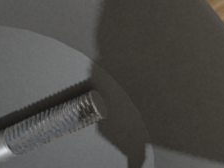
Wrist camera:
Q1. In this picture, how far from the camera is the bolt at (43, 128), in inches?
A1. 6in

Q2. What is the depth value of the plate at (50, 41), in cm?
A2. 15cm

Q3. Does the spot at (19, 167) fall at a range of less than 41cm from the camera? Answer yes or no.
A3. yes

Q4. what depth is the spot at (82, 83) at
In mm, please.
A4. 150mm

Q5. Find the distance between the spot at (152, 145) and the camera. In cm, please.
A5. 16cm

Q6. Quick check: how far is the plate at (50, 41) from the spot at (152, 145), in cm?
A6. 6cm

